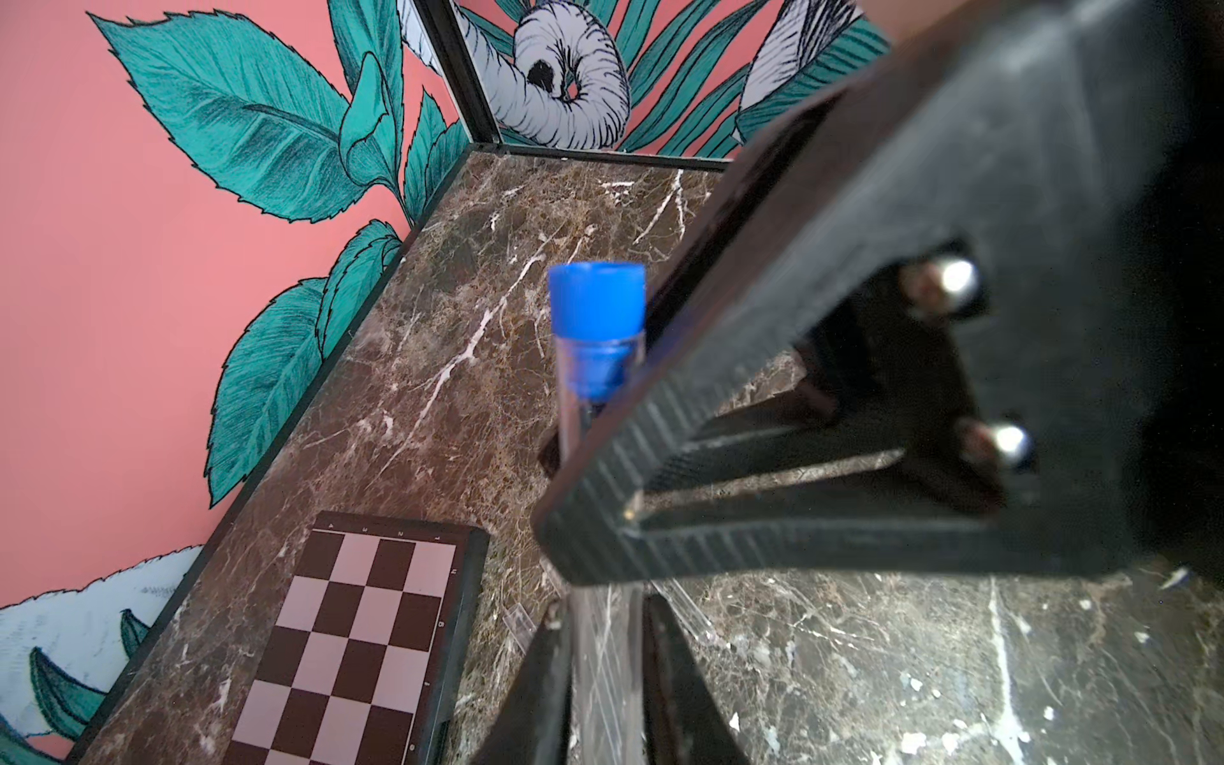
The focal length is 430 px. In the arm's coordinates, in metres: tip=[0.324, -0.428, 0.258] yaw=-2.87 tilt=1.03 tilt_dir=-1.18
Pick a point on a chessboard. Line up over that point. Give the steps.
Chessboard: at (357, 650)
Where the gripper would land: (602, 613)
Gap right in the picture ≈ -0.213 m
Gap up in the picture ≈ -0.006 m
Picture right, in the arm's axes = (cos(yaw), sin(yaw)) = (cos(-2.87), sin(-2.87)) = (-0.963, -0.268)
Picture up, in the arm's axes = (-sin(yaw), cos(yaw)) = (0.268, -0.963)
Move = gap right · picture right + gap up · picture up = -0.213 · (-0.963, -0.268) + (-0.006) · (0.268, -0.963) = (0.204, 0.063) m
New position = tip + move = (0.324, -0.428) + (0.204, 0.063) = (0.528, -0.365) m
Length of the move = √(0.204² + 0.063²) = 0.214 m
Lined up before moving (within 0.02 m)? 0.214 ≥ 0.02, so no
